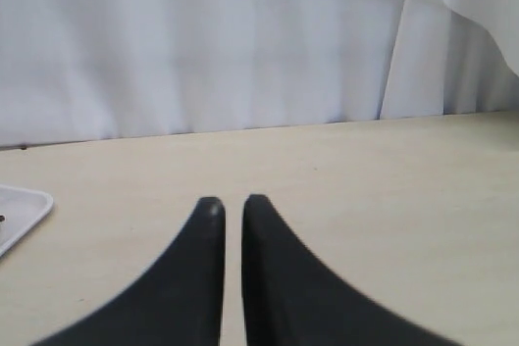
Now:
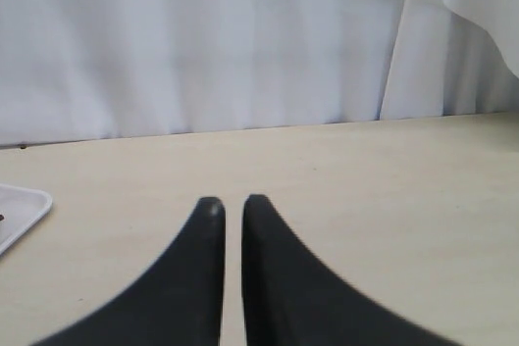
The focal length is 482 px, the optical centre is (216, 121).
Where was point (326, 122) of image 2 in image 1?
[326, 121]
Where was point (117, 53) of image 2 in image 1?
[117, 53]
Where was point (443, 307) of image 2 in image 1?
[444, 306]
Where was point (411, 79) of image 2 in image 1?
[411, 79]
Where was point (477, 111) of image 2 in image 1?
[477, 110]
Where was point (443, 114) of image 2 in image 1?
[444, 113]
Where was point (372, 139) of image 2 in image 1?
[372, 139]
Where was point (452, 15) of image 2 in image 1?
[452, 14]
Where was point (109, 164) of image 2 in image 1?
[109, 164]
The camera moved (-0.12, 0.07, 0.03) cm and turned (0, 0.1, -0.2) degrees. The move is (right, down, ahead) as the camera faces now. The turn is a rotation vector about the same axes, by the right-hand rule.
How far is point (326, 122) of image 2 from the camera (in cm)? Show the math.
Same point in image 1: (326, 121)
Lens distortion: small
With the camera's turn undone = (326, 121) rotated by (0, -0.1, 0.2) degrees = (325, 121)
Disparity in x = 325 - 326 = -1 px, too small to triangulate
Depth ≈ 77.0 cm
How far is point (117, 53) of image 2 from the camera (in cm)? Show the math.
Same point in image 1: (117, 53)
Lens distortion: small
With the camera's turn undone = (117, 53) rotated by (0, -0.1, 0.2) degrees = (116, 53)
Disparity in x = 116 - 117 = -1 px, too small to triangulate
Depth ≈ 68.3 cm
